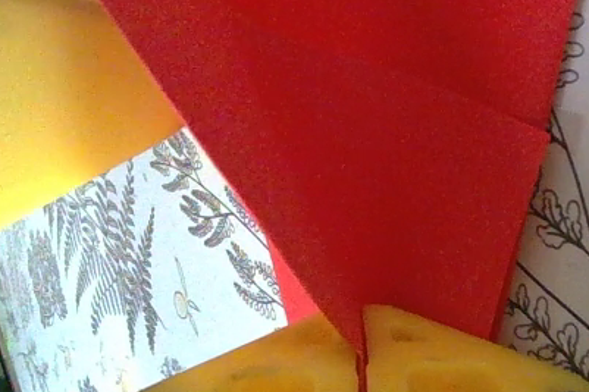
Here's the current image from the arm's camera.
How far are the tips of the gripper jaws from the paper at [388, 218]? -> Roughly 2.2 cm.
